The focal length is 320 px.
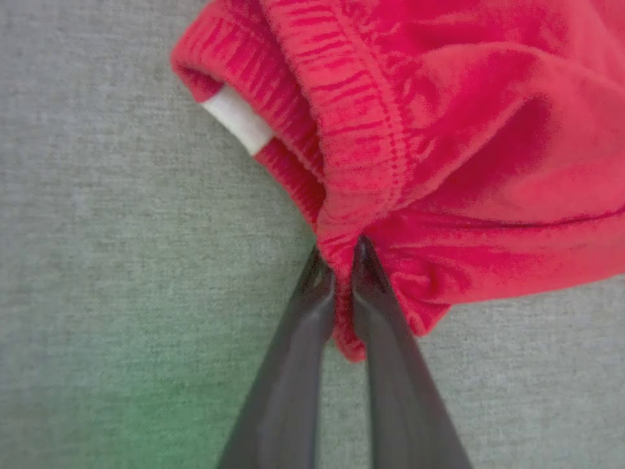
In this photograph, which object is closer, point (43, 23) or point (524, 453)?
point (43, 23)

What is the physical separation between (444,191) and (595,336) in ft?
0.251

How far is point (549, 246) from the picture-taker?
0.097 meters

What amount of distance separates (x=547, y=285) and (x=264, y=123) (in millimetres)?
103

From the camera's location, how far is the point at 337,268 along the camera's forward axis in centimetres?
8.5

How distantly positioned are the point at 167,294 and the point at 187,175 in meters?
0.032

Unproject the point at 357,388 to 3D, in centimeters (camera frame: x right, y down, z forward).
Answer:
(1.3, 4.5, 9.2)

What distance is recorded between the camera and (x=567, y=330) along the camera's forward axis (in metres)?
0.101

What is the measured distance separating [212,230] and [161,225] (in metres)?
0.013

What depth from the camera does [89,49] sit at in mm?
81

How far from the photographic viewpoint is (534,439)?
0.102m

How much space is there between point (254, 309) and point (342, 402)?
0.123 feet

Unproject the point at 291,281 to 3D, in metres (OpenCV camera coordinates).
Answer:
(-0.006, 0.013, 0.089)

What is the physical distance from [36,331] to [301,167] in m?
0.079

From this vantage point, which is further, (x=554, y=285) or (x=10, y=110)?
(x=554, y=285)

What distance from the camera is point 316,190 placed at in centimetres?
8.8

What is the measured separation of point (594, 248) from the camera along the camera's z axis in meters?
0.100

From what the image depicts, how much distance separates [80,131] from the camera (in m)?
0.082

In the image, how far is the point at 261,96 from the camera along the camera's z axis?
3.16 inches

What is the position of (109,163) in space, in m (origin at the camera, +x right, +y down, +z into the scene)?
(-0.052, -0.018, 0.082)
